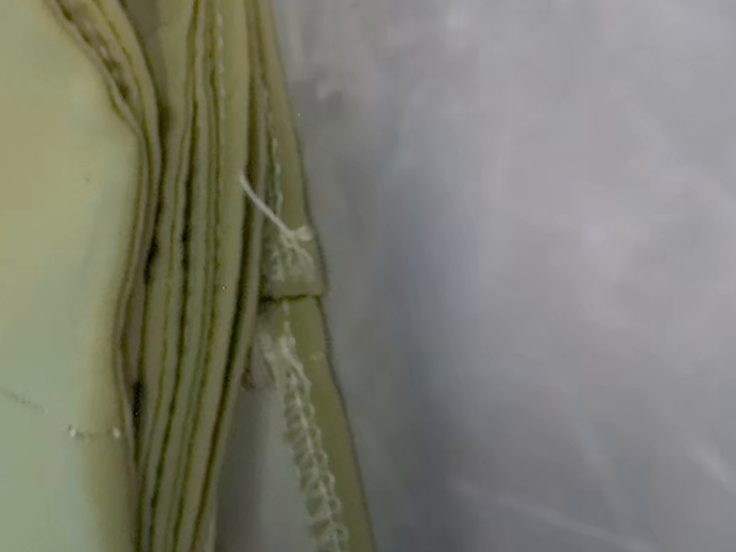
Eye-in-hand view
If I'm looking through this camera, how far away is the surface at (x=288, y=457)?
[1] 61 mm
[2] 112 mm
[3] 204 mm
2
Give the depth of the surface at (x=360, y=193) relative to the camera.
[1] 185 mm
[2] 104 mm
2
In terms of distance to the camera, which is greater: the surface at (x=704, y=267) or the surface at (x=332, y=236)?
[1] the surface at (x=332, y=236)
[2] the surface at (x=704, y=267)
1
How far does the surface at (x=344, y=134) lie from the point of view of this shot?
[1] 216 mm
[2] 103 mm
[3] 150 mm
2
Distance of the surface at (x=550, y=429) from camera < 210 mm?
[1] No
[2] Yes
2
